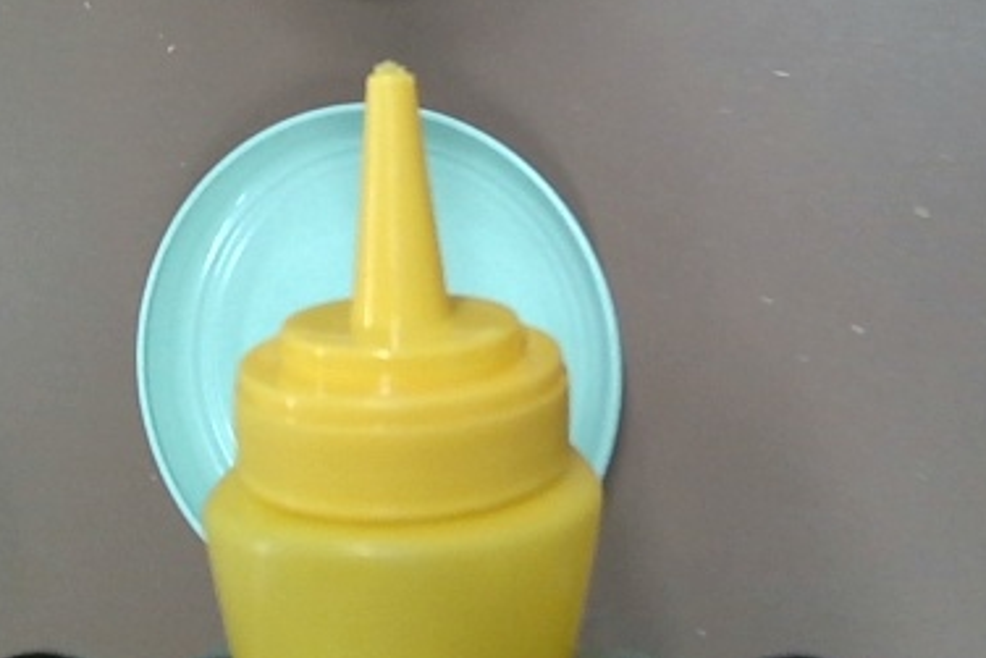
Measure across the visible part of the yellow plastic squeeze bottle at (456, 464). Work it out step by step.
Real size ≈ 3.4 cm
Edge pixels: (237, 464), (583, 464)
Size in the image = 583 − 237 = 346 px
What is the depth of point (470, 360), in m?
0.096
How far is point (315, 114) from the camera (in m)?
0.390
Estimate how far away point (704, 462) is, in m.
0.372
